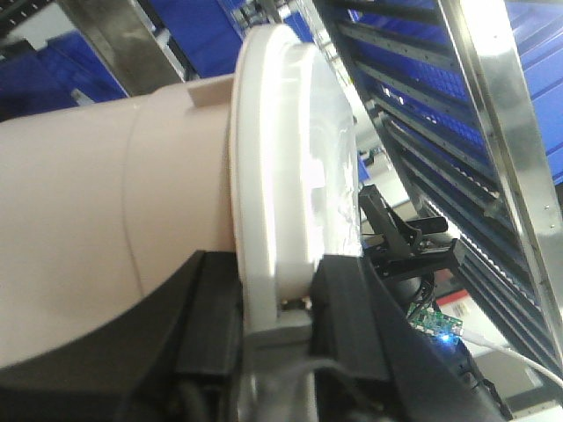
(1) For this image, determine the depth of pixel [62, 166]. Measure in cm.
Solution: 13.1 centimetres
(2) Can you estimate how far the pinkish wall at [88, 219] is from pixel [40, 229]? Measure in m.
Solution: 0.016 metres
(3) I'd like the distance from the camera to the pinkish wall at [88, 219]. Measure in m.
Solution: 0.125 metres
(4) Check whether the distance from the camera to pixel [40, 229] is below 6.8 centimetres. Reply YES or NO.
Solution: NO
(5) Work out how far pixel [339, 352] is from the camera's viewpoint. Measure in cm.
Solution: 7.6 centimetres
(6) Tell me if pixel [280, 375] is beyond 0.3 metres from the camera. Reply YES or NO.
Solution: NO
